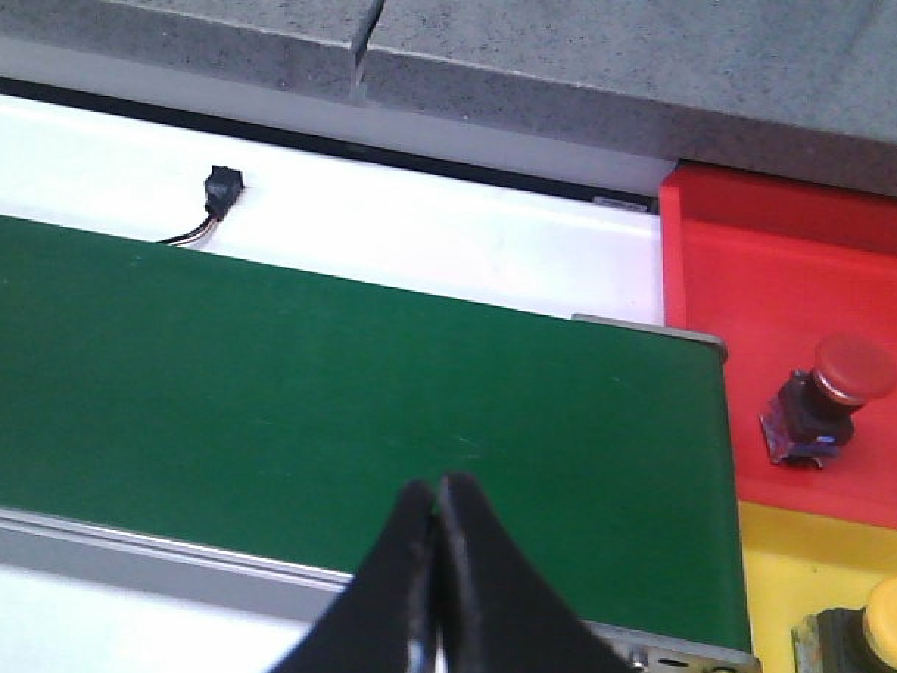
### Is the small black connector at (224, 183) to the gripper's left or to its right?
left

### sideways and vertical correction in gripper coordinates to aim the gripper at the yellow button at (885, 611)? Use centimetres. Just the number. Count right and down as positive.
(+17.2, +12.8)

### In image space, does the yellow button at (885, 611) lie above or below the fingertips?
below

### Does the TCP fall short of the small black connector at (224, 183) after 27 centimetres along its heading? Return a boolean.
true

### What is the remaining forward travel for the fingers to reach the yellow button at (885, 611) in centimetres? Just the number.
13.1

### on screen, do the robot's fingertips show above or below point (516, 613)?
above

